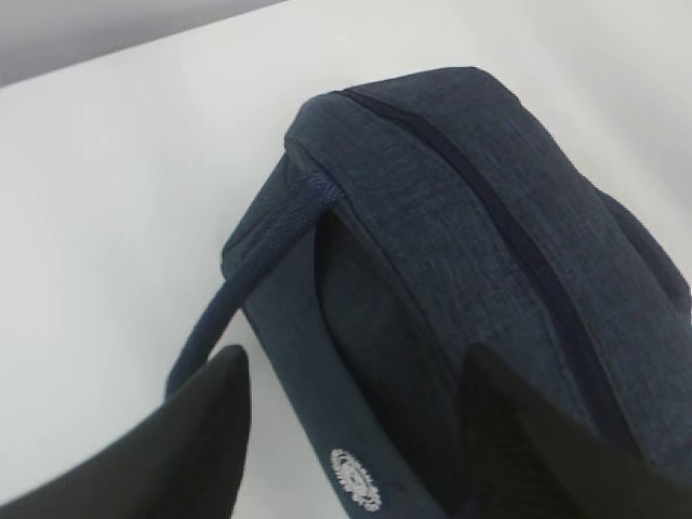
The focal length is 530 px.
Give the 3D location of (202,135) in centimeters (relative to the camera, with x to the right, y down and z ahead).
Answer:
(-10.0, -7.4, 37.2)

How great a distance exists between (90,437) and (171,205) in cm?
14.5

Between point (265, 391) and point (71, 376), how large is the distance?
110 millimetres

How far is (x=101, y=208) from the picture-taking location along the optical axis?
1.123ft

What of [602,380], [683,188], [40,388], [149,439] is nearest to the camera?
[149,439]

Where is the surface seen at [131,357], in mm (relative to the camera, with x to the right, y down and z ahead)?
(-126, 68, 314)

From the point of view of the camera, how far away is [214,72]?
392mm

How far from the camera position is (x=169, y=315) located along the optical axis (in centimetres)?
32.6

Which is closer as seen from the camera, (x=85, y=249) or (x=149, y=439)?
(x=149, y=439)

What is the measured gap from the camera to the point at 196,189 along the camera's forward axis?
14.07 inches

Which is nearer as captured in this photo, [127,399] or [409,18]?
[127,399]

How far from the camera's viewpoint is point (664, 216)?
42.4 centimetres

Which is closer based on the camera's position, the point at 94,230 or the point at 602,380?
the point at 602,380

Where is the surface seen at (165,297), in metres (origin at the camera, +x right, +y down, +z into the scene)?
(-0.111, 0.035, 0.330)

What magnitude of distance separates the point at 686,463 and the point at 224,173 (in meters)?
0.30

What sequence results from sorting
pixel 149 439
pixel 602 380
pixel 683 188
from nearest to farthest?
pixel 149 439
pixel 602 380
pixel 683 188

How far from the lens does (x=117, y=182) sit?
0.35 meters

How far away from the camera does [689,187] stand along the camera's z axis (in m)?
0.44

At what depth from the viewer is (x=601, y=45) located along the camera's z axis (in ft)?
1.57

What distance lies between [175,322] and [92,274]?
5.9 cm

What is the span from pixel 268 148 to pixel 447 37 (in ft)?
0.62

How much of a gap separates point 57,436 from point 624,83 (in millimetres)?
500

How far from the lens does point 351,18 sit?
437mm
